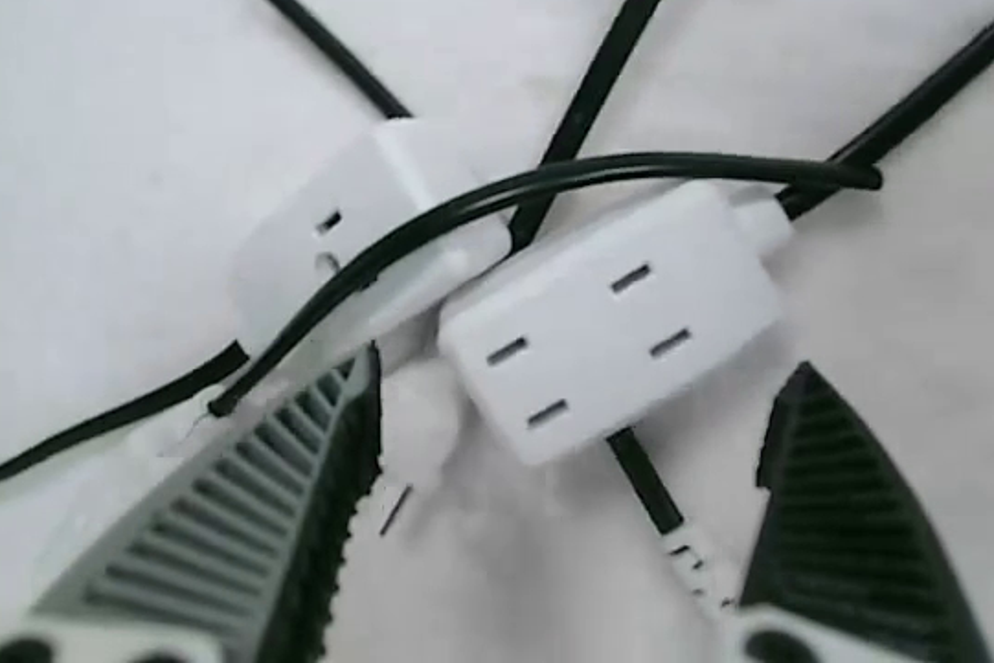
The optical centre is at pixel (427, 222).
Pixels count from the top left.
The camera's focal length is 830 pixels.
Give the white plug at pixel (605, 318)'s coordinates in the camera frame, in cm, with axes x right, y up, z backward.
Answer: 2.9, -1.6, -13.7
